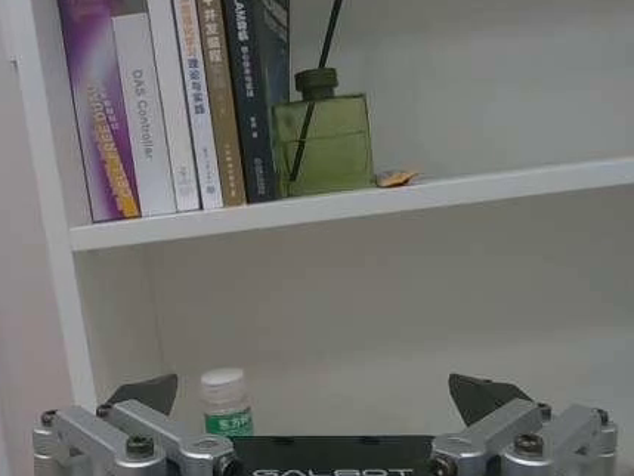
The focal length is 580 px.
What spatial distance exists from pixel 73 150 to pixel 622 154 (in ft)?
1.999

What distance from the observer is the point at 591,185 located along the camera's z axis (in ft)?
1.515

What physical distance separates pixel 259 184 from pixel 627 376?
53.9 cm

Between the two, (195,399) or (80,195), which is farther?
(195,399)

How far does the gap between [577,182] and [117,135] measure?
1.229 ft

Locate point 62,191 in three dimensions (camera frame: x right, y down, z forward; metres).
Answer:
(-0.195, -0.036, 0.435)

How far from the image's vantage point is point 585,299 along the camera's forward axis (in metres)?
0.719

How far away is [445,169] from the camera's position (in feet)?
2.271

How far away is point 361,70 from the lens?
0.676 metres

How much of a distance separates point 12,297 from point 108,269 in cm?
24.3

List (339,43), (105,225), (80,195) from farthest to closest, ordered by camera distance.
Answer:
(339,43), (80,195), (105,225)

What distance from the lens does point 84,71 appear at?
482mm

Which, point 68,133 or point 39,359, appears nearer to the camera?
point 68,133

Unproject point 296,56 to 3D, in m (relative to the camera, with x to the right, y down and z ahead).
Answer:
(-0.025, -0.208, 0.670)

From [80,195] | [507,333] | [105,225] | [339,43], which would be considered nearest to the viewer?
[105,225]

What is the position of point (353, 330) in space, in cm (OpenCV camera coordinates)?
(4.4, 11.2, 70.3)

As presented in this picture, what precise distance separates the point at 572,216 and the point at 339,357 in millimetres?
325

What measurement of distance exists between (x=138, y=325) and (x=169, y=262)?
3.93 inches

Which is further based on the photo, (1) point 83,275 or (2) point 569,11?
(2) point 569,11

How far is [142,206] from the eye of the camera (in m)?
0.495

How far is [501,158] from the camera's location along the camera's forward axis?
0.696 metres

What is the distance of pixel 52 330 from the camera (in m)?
0.688

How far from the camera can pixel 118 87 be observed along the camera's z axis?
48.5 cm
